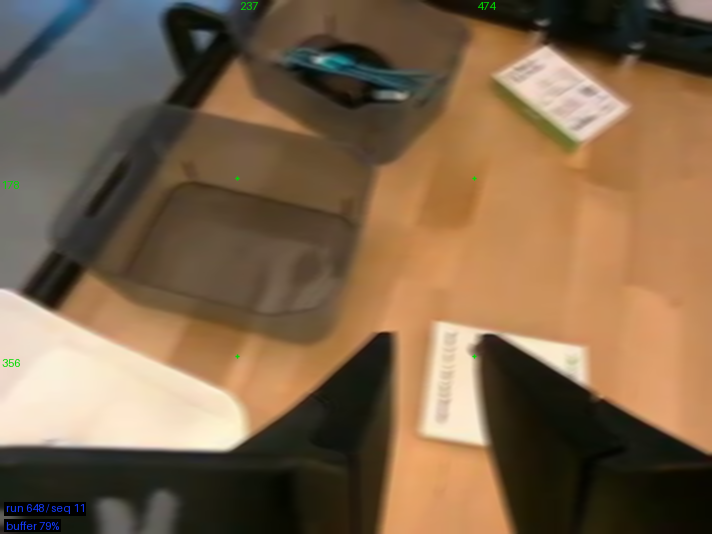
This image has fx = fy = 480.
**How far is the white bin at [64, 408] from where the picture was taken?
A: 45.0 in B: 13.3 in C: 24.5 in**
B

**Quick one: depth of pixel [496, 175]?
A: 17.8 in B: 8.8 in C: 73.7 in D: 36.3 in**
A

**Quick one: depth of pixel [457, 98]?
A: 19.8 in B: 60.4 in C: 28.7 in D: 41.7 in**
A

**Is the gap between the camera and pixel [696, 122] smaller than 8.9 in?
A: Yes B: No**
B

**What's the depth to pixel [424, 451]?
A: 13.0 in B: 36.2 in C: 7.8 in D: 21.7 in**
A

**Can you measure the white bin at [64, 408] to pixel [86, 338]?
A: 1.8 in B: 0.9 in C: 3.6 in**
C

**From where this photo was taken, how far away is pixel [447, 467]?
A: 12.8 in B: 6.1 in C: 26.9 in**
A

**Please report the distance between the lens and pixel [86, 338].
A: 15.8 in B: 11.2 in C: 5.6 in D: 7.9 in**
B

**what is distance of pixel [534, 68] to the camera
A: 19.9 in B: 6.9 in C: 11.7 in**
A

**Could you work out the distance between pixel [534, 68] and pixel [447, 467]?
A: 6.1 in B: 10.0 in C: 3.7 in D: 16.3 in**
D

